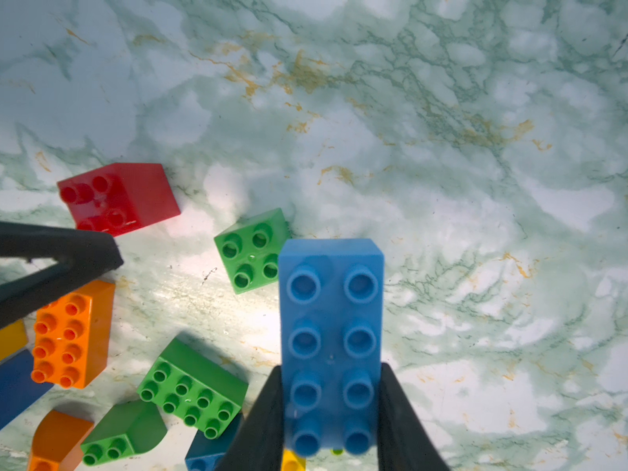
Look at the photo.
(1) Report the depth value at the spot at (92, 222). Answer in centimetres. Digits only.
Solution: 13.3
(2) What's the camera's distance to the spot at (106, 93) (centimetres)? Digits only.
Solution: 15.7
(3) Depth-wise, which is further back, the spot at (518, 167) or the spot at (278, 411)?
Solution: spot at (518, 167)
(4) Is the camera more than 8 cm away from the spot at (397, 372)? Write 1 for yes and 0 for no.
Solution: 1
